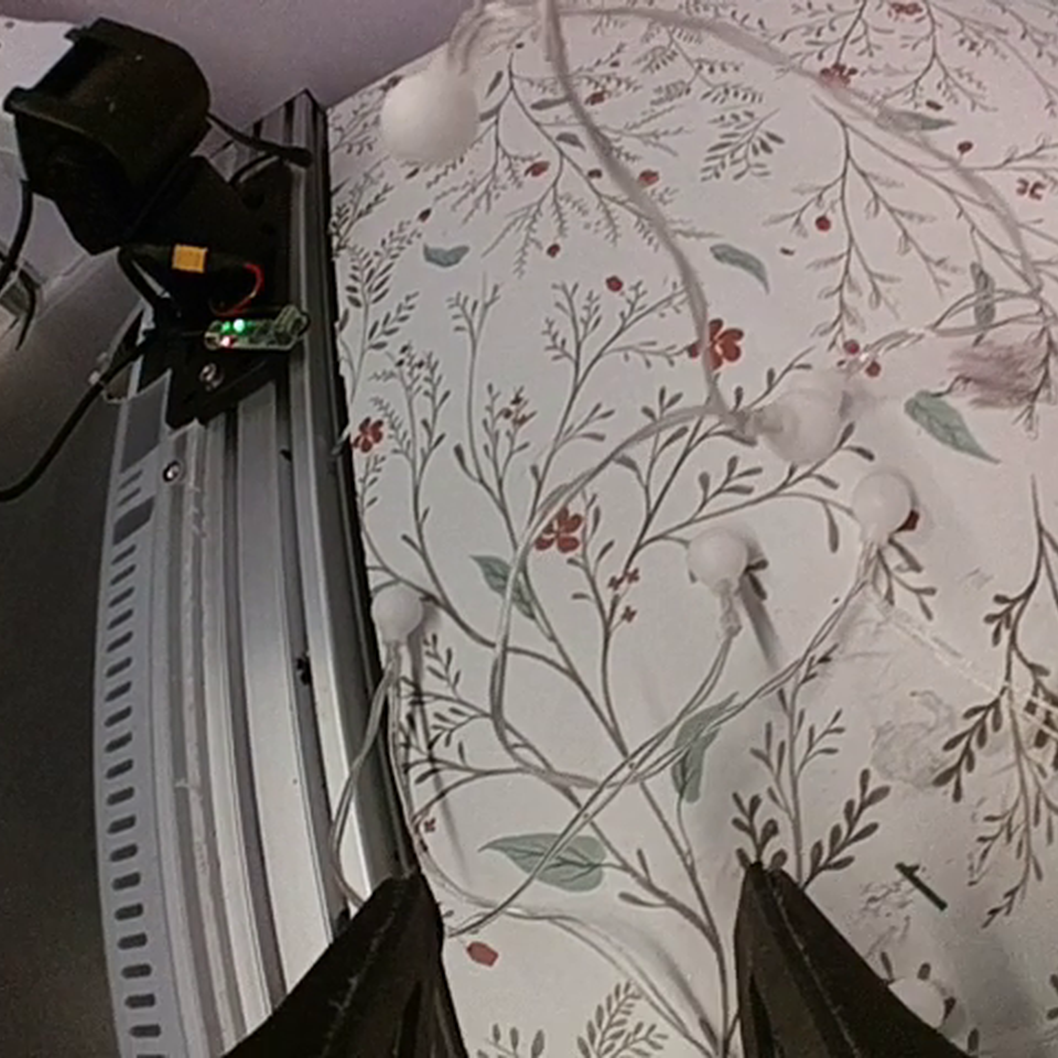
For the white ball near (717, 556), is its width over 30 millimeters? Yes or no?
no
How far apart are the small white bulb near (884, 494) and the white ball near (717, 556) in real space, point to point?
about 48 millimeters
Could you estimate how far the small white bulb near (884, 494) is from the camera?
about 188 millimeters
